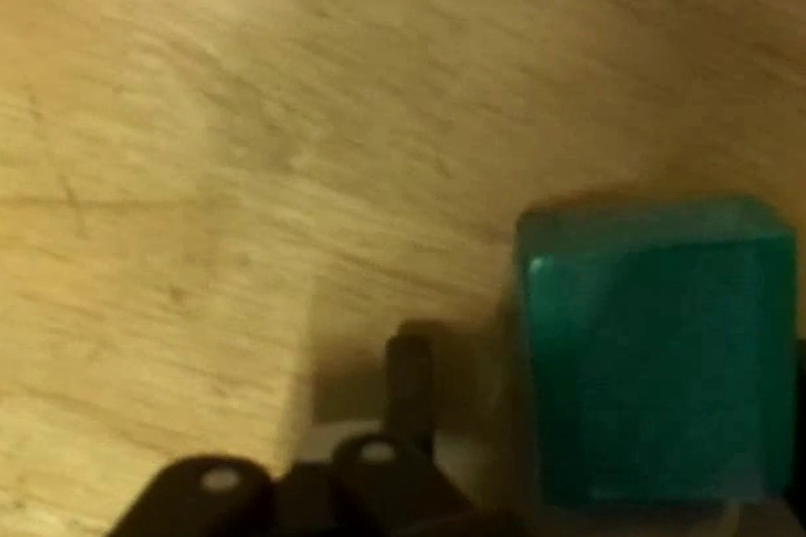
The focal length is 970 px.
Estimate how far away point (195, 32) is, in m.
0.155
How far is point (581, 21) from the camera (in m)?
0.149
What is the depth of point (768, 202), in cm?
15.4
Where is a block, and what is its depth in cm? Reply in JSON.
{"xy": [664, 369], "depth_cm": 13.8}
